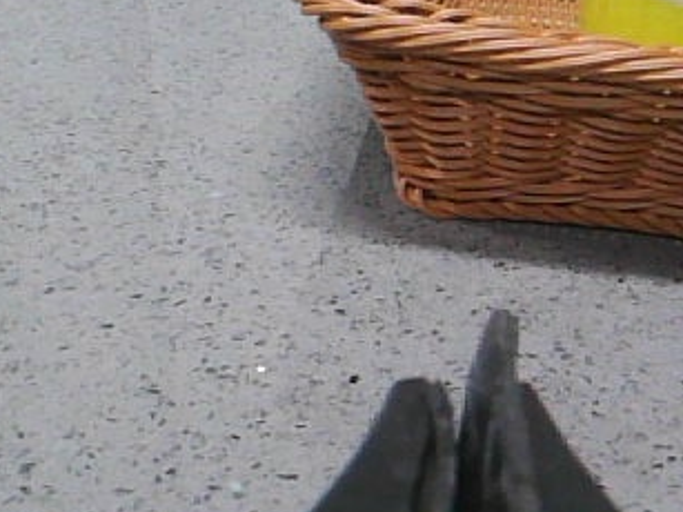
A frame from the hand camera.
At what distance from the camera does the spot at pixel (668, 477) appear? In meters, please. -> The depth at the spot at pixel (668, 477) is 0.223 meters.
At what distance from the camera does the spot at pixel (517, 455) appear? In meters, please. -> The depth at the spot at pixel (517, 455) is 0.089 meters.
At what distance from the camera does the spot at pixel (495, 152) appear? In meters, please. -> The depth at the spot at pixel (495, 152) is 0.292 meters.
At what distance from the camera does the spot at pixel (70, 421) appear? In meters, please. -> The depth at the spot at pixel (70, 421) is 0.233 meters.
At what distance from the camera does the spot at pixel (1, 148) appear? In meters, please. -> The depth at the spot at pixel (1, 148) is 0.344 meters.
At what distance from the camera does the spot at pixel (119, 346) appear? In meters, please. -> The depth at the spot at pixel (119, 346) is 0.257 meters.
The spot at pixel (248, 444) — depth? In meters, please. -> From where the picture was taken, the spot at pixel (248, 444) is about 0.229 meters away.
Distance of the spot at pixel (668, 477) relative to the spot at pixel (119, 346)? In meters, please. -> distance from the spot at pixel (119, 346) to the spot at pixel (668, 477) is roughly 0.125 meters
